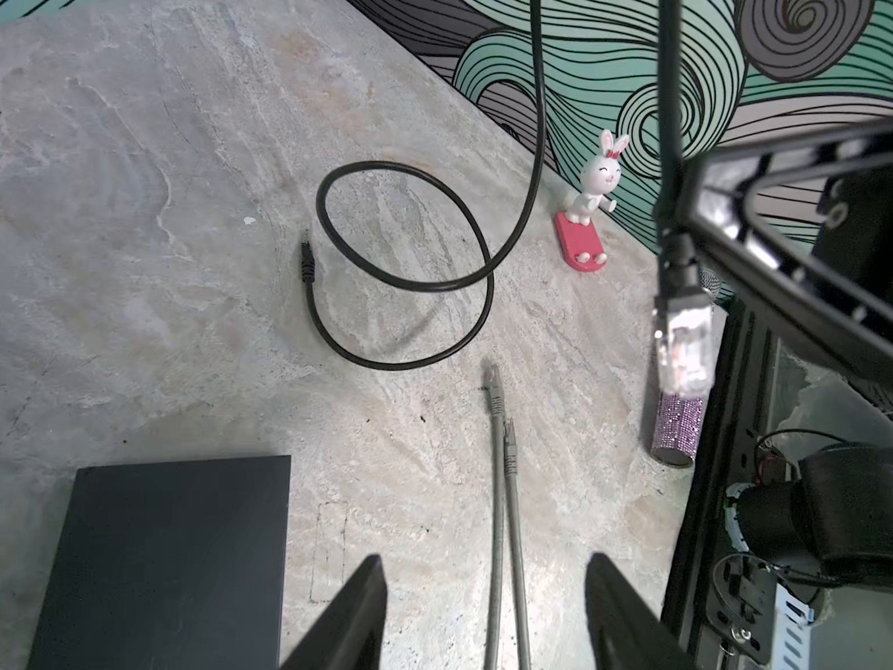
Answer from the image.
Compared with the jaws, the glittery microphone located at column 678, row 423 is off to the right.
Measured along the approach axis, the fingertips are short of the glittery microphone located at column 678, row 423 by 23 cm.
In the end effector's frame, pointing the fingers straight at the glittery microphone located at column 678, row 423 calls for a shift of 18 cm right and 13 cm down.
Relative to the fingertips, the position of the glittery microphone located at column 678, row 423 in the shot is higher.
